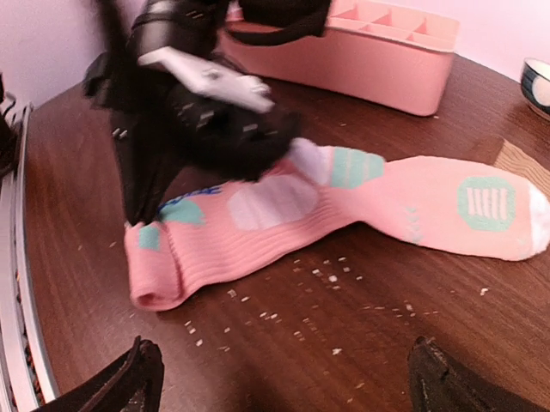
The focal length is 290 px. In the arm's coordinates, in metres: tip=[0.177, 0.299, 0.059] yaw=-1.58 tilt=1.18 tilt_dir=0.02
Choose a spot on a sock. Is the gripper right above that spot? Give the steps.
Sock: at (215, 235)
Spot straight below the gripper: (292, 381)
Offset right in the image: about -0.047 m
Offset up in the image: about 0.090 m
Image right, in the arm's axes = (cos(yaw), sin(yaw)) = (cos(-1.58), sin(-1.58)) = (-0.009, -1.000)
Image up, in the arm's axes = (-sin(yaw), cos(yaw)) = (1.000, -0.009)
Move = offset right * image right + offset up * image up = -0.047 * (-0.009, -1.000) + 0.090 * (1.000, -0.009) = (0.090, 0.046) m
Goal = tip + move = (0.177, 0.299) + (0.090, 0.046) = (0.267, 0.345) m
Length of the move = sqrt(0.090^2 + 0.046^2) = 0.101 m
Lined up (within 0.02 m)? 0.101 >= 0.02, so no
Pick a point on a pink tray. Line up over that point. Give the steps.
Pink tray: at (387, 55)
Spot straight below the gripper: (292, 381)
Offset right in the image: about 0.108 m
Offset up in the image: about 0.251 m
Image right, in the arm's axes = (cos(yaw), sin(yaw)) = (cos(-1.58), sin(-1.58)) = (-0.009, -1.000)
Image up, in the arm's axes = (-sin(yaw), cos(yaw)) = (1.000, -0.009)
Move = offset right * image right + offset up * image up = 0.108 * (-0.009, -1.000) + 0.251 * (1.000, -0.009) = (0.250, -0.110) m
Goal = tip + move = (0.177, 0.299) + (0.250, -0.110) = (0.427, 0.189) m
Length of the move = sqrt(0.250^2 + (-0.110)^2) = 0.273 m
Lined up before moving (within 0.02 m)? 0.273 >= 0.02, so no
